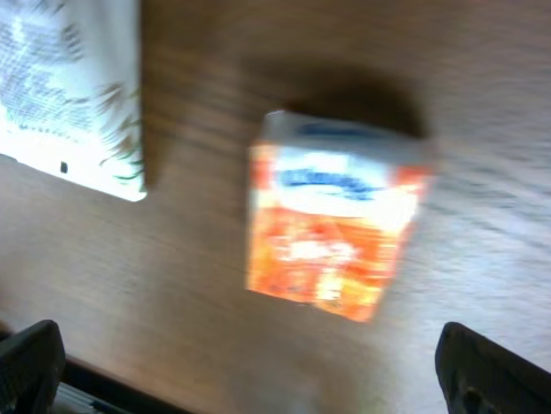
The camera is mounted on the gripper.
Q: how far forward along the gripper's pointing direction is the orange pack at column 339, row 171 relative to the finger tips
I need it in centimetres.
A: 3.5
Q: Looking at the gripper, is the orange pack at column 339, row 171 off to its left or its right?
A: right
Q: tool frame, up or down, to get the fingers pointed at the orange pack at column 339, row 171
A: up
